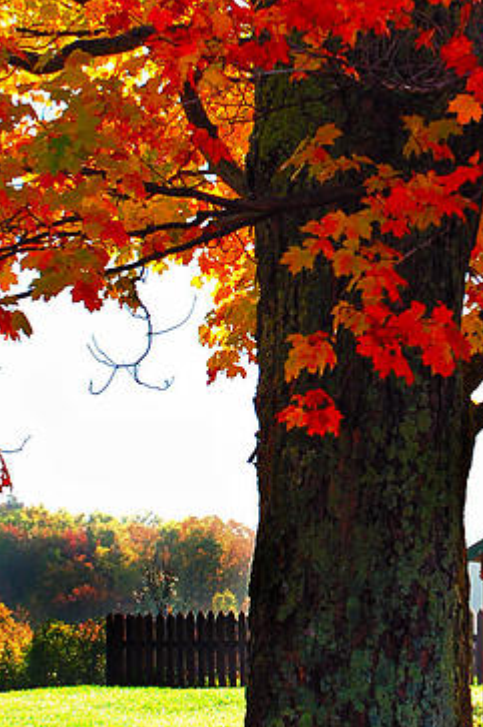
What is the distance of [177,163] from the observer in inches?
357

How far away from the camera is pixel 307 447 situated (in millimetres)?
9040

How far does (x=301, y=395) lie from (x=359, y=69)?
1866 millimetres

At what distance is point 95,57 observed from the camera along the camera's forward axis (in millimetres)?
9921

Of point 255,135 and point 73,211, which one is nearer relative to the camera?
point 73,211

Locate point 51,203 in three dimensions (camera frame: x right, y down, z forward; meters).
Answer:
(-0.88, -0.75, 7.48)

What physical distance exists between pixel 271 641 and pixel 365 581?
2.19ft

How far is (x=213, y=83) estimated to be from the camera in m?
9.45

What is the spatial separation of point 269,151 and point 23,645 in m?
31.5

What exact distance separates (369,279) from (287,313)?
1306 mm

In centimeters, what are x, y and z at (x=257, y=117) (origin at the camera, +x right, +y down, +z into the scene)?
(9, -150, 967)

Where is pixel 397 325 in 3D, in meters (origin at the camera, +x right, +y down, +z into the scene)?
(0.74, -0.18, 7.60)

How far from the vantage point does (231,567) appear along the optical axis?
66655 mm

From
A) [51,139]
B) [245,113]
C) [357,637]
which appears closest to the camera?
[51,139]

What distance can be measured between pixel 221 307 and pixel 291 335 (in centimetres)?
676

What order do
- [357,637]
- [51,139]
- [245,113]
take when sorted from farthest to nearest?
1. [245,113]
2. [357,637]
3. [51,139]

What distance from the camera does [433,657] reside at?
8.89m

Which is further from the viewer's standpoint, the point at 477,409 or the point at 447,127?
the point at 477,409

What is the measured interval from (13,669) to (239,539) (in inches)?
1518

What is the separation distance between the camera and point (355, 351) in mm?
8937

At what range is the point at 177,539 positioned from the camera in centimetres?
6761

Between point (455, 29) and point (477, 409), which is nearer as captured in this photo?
point (455, 29)

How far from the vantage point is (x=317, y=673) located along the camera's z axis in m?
8.82
